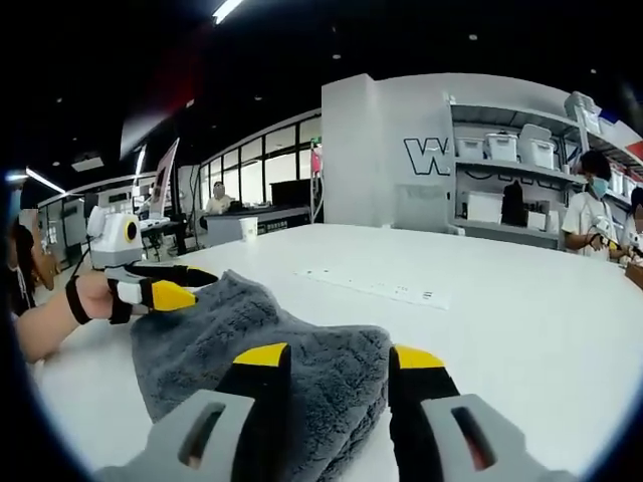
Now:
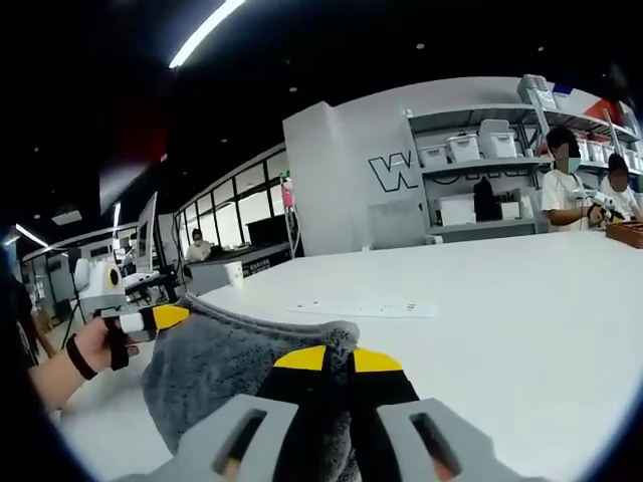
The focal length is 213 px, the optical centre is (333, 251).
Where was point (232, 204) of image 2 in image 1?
[259, 162]
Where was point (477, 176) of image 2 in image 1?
[510, 178]
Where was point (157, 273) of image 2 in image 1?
[167, 220]
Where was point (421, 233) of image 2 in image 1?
[444, 221]
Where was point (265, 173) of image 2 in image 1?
[297, 136]
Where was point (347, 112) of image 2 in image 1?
[388, 88]
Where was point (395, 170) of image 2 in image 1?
[429, 154]
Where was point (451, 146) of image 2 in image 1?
[490, 142]
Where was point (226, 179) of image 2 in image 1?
[256, 137]
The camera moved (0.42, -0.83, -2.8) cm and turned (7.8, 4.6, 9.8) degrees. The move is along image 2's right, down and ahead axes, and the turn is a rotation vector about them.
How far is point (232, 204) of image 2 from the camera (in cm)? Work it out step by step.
Same point in image 1: (259, 162)
Lens distortion: too large to triangulate
Depth by eye ≈ 438.0 cm
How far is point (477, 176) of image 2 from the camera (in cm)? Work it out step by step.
Same point in image 1: (510, 178)
Lens distortion: too large to triangulate
Depth by eye ≈ 194.3 cm
